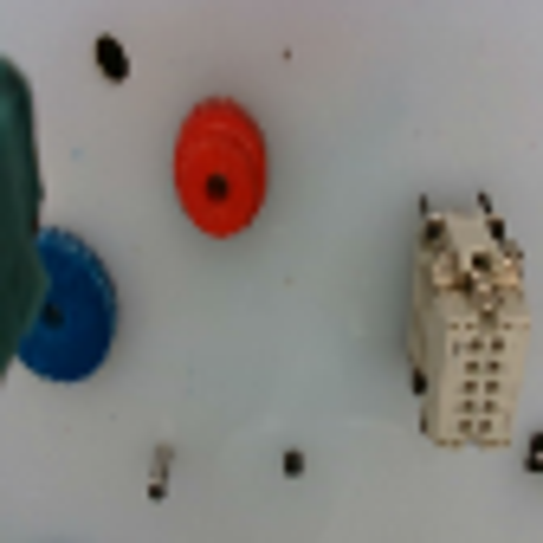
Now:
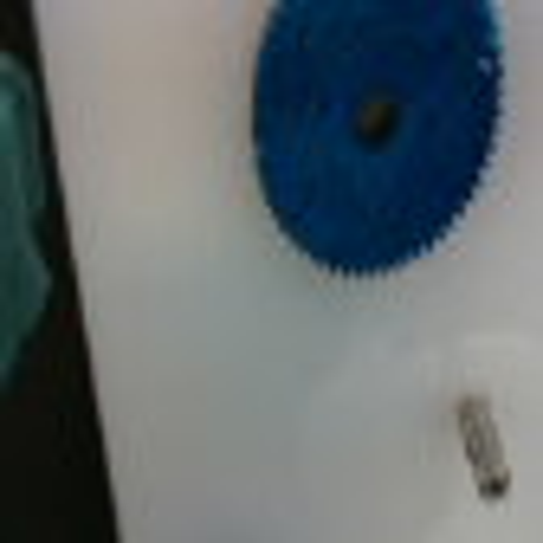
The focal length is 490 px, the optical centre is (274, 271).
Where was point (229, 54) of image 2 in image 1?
out of view
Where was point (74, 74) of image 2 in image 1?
out of view
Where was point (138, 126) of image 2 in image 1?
out of view
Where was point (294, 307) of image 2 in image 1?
out of view
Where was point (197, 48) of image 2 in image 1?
out of view
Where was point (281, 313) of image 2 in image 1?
out of view
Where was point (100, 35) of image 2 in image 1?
out of view
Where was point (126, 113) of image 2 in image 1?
out of view
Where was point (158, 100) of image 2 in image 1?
out of view
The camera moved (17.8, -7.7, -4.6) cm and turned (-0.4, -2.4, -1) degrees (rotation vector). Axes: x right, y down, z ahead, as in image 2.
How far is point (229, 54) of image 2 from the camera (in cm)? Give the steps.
Match in image 1: out of view, so can't triangulate
Depth ≈ 24.9 cm
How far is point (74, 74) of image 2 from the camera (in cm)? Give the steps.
Match in image 1: out of view, so can't triangulate
Depth ≈ 25.7 cm
